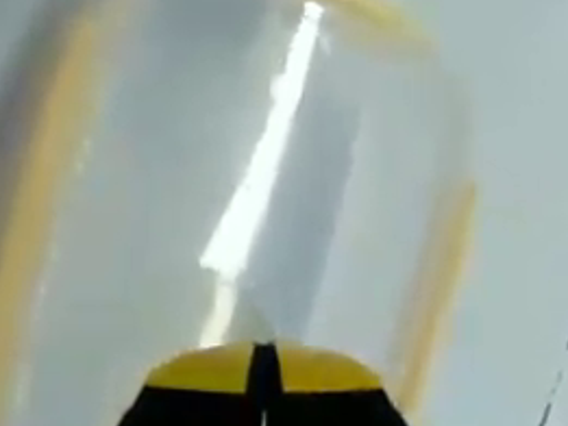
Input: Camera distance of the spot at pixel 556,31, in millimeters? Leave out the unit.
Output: 305
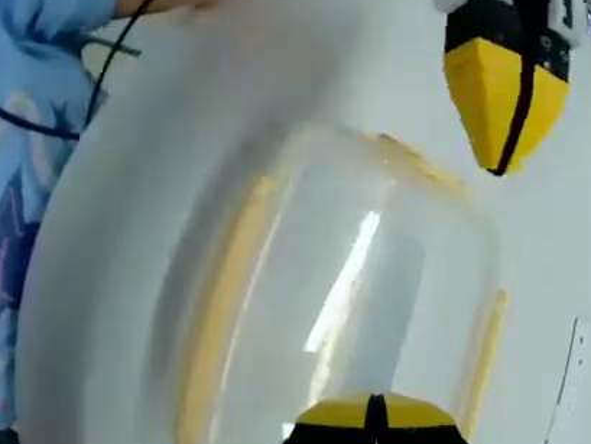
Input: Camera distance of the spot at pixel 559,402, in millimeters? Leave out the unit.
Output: 225
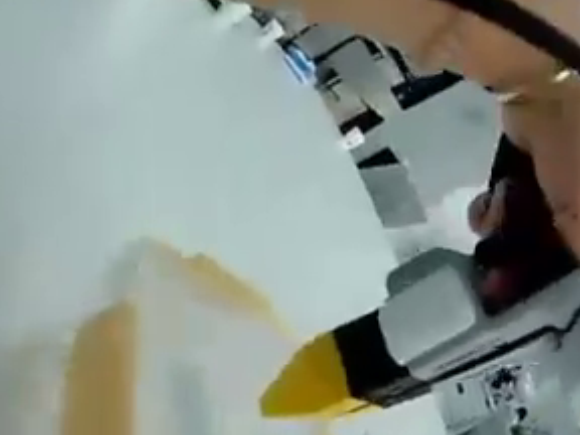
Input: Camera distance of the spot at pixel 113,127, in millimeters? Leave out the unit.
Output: 321
